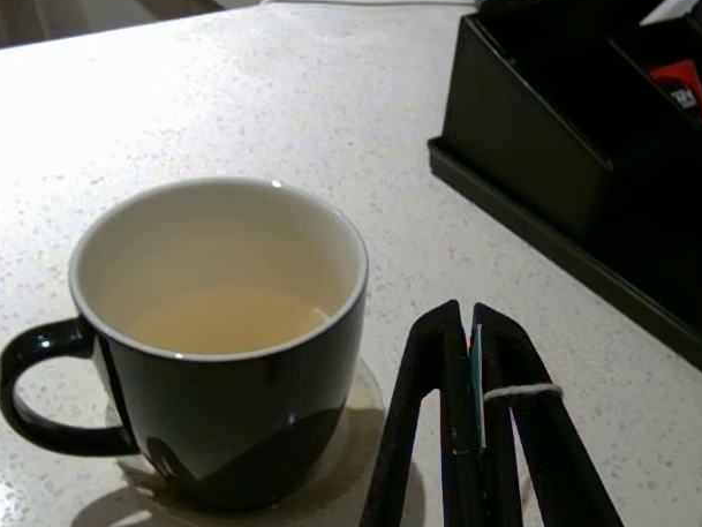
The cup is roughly 9 cm across.
